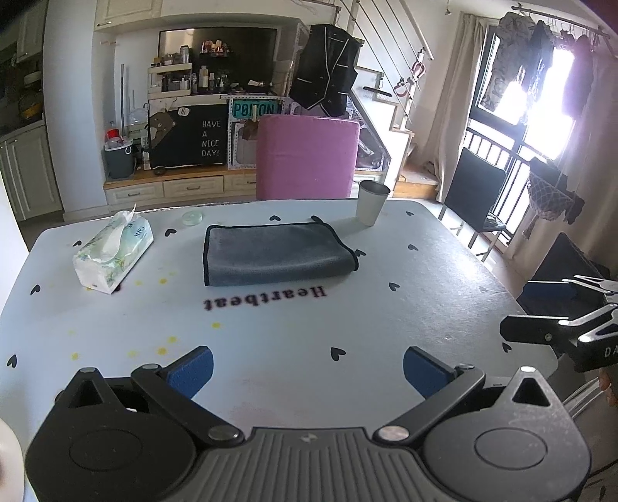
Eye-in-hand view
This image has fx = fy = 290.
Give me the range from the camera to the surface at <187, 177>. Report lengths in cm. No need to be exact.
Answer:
It's about 196 cm away.
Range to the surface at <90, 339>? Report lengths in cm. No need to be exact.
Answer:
The surface at <90, 339> sits about 37 cm away.
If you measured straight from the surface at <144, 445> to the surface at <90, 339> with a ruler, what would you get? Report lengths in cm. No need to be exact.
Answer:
approx 46 cm
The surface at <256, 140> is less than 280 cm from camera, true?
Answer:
Yep
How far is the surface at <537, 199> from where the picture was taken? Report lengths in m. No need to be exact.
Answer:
Depth: 1.37 m.
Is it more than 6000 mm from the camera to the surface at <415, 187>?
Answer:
Nope
